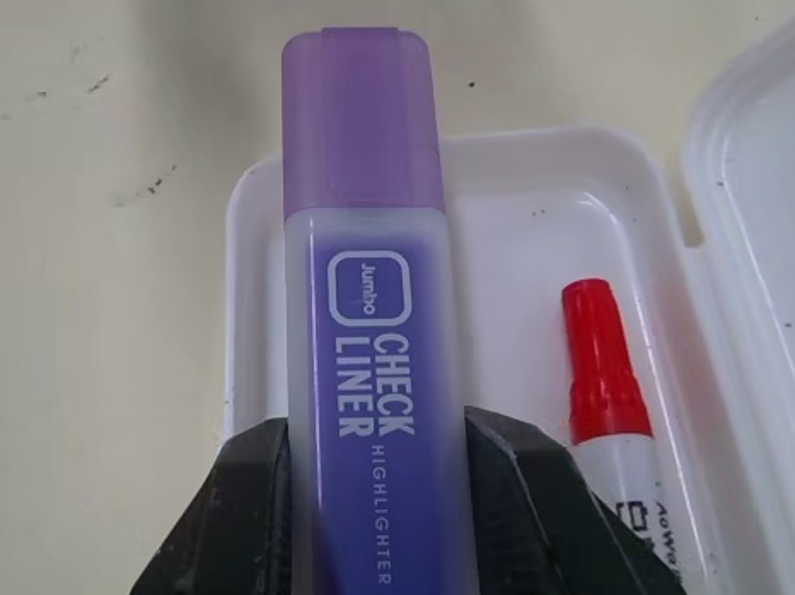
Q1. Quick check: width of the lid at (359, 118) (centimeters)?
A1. I'd estimate 2 centimeters.

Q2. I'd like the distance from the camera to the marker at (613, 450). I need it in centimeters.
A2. 12 centimeters, roughly.

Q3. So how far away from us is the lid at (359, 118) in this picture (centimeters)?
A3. Maybe 10 centimeters.

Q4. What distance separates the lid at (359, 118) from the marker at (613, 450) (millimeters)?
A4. Just about 73 millimeters.

